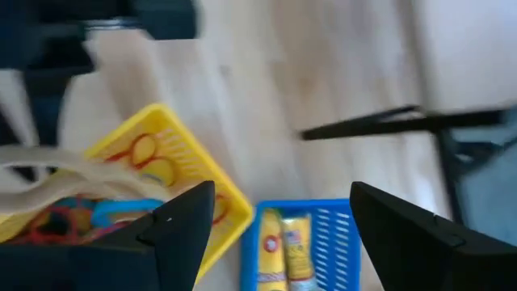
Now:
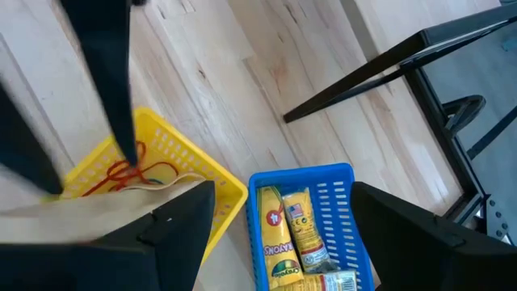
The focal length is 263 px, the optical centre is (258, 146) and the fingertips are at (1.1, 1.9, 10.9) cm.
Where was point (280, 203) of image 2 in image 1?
[280, 228]
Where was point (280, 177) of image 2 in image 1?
[286, 206]
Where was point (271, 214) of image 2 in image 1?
[269, 239]
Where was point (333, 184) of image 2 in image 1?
[335, 215]
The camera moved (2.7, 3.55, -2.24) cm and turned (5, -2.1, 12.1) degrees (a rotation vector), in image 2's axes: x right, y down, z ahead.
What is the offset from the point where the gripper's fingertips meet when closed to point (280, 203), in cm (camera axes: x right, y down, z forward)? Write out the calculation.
Match in image 1: (280, 228)
Lens distortion: small
Corrected for the turn = (280, 228) rotated by (-5, 2.1, -12.1) degrees = (310, 246)
Parallax in y = 246 − 203 = 43 px
Pixels from centre = 246 − 146 = 100 px
Depth = (focal length × move down − pixels from centre × move ahead) / parallax = (263 × 3.55 − 100 × (-2.24)) / 43 = (933.65 − (-224)) / 43 = 1157.65 / 43 = 26.9 cm
Right of the camera = (x − centre x) × depth / focal length = (280 − 258) × 26.9 / 263 = 2.3 cm
Down from the camera = (y − centre y) × depth / focal length = (203 − 146) × 26.9 / 263 = 5.8 cm
From the fingertips = (right, down, depth) − fingertips = (2.3, 5.8, 26.9) − (1.1, 1.9, 10.9) = (1.2, 3.9, 16.0) cm
If I closed now, would that point be between the fingertips? no
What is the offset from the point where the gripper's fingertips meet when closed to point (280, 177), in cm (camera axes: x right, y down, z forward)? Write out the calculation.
Match in image 1: (286, 206)
Lens distortion: small
Corrected for the turn = (286, 206) rotated by (-5, 2.1, -12.1) degrees = (311, 222)
Parallax in y = 222 − 177 = 45 px
Pixels from centre = 222 − 146 = 76 px
Depth = (focal length × move down − pixels from centre × move ahead) / parallax = (263 × 3.55 − 76 × (-2.24)) / 45 = (933.65 − (-170.24)) / 45 = 1103.89 / 45 = 24.5 cm
Right of the camera = (x − centre x) × depth / focal length = (280 − 258) × 24.5 / 263 = 2.0 cm
Down from the camera = (y − centre y) × depth / focal length = (177 − 146) × 24.5 / 263 = 2.9 cm
From the fingertips = (right, down, depth) − fingertips = (2.0, 2.9, 24.5) − (1.1, 1.9, 10.9) = (0.9, 1.0, 13.6) cm
If I closed now, would that point be between the fingertips? no
